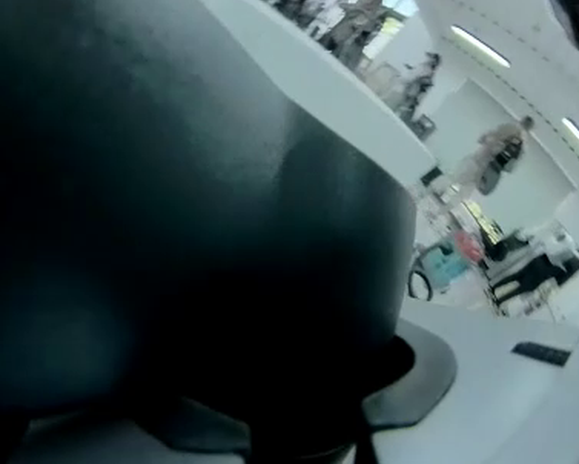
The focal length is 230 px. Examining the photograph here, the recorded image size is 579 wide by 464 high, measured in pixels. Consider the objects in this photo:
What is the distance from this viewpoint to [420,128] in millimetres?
4612

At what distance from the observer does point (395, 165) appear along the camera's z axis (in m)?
0.965

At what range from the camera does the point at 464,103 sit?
13.961ft

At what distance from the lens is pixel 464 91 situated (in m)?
4.159

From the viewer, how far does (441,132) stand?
474.8 centimetres

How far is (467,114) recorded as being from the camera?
4287 millimetres

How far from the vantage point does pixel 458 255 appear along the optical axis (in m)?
1.491

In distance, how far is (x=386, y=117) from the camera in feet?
2.038
